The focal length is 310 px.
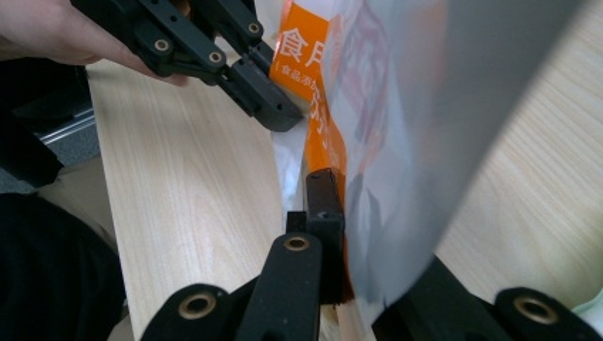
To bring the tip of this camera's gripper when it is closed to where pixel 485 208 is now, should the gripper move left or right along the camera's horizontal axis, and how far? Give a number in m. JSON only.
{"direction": "right", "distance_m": 0.114}

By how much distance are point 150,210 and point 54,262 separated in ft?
0.379

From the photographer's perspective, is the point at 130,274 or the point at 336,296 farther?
the point at 130,274

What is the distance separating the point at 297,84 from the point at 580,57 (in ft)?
0.816

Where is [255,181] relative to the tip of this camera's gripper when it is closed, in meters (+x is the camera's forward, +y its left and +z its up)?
(0.127, 0.044, -0.002)

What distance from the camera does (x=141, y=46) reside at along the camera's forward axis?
13.4 cm

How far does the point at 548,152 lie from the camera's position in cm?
21.5

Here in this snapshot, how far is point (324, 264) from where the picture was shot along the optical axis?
0.263ft

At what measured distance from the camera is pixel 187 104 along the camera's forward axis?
11.26 inches

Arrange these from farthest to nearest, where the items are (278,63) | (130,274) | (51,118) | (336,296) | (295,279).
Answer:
(51,118), (130,274), (278,63), (336,296), (295,279)

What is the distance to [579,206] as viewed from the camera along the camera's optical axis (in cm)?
19.6

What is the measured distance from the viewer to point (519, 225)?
0.644ft

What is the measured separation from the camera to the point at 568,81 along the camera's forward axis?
0.238 metres

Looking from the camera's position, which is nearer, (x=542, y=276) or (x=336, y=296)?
(x=336, y=296)

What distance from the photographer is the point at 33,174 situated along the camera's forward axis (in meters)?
0.487

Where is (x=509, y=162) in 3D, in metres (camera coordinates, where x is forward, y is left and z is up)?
(0.216, -0.147, 0.005)

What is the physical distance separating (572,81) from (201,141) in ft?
0.982

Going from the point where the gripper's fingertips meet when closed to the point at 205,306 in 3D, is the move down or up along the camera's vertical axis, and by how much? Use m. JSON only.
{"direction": "down", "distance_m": 0.019}

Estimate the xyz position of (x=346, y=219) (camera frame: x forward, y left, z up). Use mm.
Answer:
(80, -12, -13)

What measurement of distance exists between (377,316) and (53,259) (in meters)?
0.318

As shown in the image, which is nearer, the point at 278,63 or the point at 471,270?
the point at 278,63

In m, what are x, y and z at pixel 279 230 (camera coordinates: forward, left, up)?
(0.218, 0.015, -0.043)

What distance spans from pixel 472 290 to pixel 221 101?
0.792 ft

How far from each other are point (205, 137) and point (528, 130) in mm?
252

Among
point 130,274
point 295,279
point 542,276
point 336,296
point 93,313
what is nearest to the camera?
point 295,279

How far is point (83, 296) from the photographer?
0.270 meters

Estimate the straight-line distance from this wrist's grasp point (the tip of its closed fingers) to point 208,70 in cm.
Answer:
8.1
